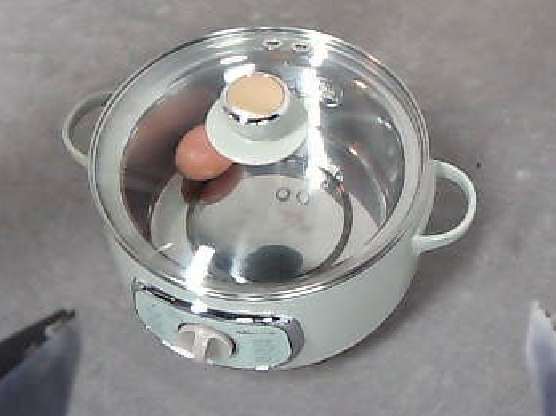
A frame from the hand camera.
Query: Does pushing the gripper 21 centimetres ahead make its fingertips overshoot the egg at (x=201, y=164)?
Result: No.
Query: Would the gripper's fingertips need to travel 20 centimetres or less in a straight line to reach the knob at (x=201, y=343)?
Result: No.
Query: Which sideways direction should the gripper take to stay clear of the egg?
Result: Right.
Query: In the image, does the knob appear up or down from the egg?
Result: Down.
